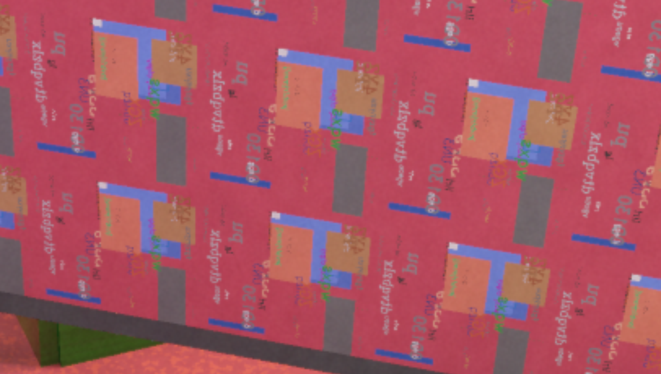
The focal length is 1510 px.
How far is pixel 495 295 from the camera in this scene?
0.567 m

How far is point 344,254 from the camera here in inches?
22.57

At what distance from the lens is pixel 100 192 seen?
1.918 feet

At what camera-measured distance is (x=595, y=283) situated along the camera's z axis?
554 mm

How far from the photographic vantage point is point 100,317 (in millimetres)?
617

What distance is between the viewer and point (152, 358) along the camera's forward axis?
28.35 inches
